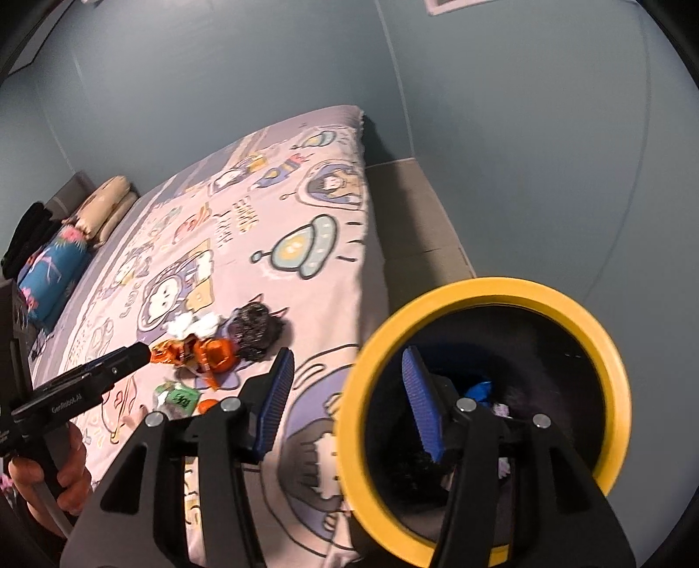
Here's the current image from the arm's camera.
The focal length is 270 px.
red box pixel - no red box in view
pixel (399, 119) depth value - 141 cm
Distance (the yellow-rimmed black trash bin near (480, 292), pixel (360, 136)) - 105 cm
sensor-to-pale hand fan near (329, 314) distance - not visible
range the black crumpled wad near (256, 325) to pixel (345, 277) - 15 cm
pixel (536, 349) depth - 24 cm
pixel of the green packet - (176, 397)
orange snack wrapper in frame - true
